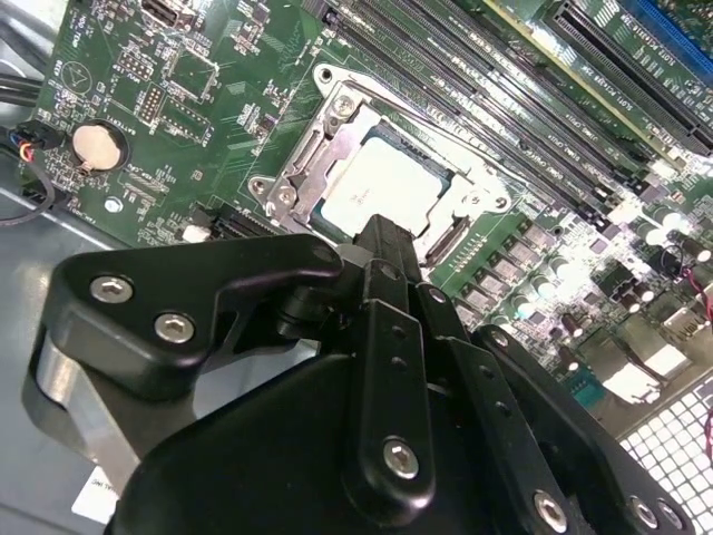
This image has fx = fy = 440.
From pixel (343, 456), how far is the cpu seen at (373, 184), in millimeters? Approximately 141 millimeters.
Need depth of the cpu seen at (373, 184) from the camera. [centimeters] It's about 19.1 centimeters away.
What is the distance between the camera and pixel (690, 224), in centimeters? 20.5 centimeters, roughly.
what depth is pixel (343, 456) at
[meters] Pixel (343, 456) sits about 0.065 meters away.
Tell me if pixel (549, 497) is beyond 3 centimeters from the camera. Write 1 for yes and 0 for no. 1
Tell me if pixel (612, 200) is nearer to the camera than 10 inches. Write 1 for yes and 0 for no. 1
